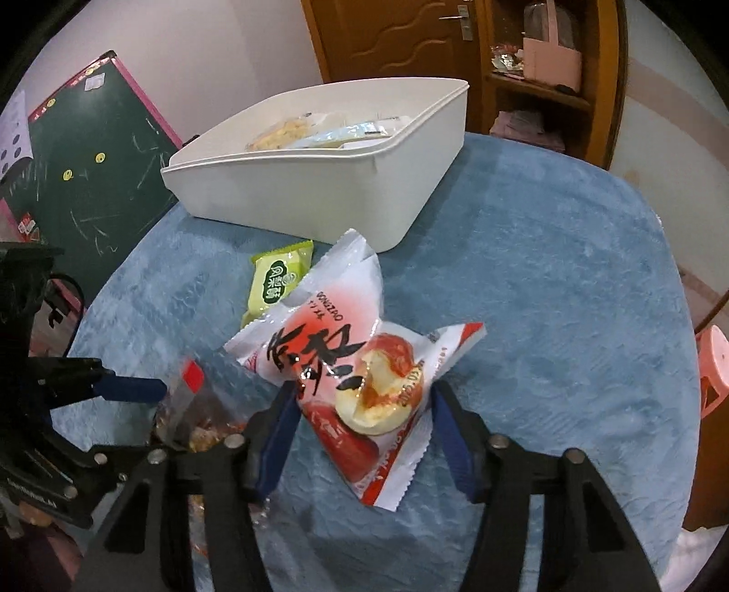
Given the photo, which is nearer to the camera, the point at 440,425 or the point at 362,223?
the point at 440,425

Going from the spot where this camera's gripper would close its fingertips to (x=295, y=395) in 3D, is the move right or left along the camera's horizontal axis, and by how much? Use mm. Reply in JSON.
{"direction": "left", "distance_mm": 28}

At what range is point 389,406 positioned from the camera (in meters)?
0.093

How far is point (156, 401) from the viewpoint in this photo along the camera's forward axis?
0.152 m

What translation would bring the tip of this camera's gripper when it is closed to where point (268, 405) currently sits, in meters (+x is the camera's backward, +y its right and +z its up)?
(-0.016, -0.056, -0.015)

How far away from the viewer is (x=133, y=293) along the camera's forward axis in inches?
9.45

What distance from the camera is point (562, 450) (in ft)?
0.331

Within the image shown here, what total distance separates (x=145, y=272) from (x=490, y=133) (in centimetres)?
107.1

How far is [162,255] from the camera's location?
0.266 metres

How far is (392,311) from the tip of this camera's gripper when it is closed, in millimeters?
55

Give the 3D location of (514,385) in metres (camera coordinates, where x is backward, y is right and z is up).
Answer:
(-0.127, 0.077, -0.037)

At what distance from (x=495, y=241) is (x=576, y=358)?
0.333ft

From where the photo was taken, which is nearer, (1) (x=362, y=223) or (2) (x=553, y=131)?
(1) (x=362, y=223)

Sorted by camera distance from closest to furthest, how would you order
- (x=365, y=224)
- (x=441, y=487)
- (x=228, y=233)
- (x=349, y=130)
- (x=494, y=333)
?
1. (x=441, y=487)
2. (x=494, y=333)
3. (x=365, y=224)
4. (x=349, y=130)
5. (x=228, y=233)

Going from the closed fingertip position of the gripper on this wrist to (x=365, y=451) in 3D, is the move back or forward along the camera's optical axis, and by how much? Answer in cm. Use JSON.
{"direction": "back", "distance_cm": 3.6}

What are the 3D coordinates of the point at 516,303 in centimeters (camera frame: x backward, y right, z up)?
(-15.3, 9.3, 0.7)

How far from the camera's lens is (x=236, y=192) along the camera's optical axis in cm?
20.1

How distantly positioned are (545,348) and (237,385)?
0.603ft

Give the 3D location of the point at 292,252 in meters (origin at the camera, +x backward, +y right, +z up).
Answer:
(-0.191, -0.052, 0.044)

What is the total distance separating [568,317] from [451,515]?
13.2 centimetres

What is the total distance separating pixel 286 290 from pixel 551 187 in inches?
10.49

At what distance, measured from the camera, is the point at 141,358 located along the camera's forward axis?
183 millimetres

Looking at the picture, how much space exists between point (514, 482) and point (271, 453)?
71mm

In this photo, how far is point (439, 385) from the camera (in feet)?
0.358

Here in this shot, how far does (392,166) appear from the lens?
0.454ft

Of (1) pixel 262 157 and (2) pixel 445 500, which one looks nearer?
(2) pixel 445 500

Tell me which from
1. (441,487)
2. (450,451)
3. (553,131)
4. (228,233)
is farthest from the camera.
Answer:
(553,131)
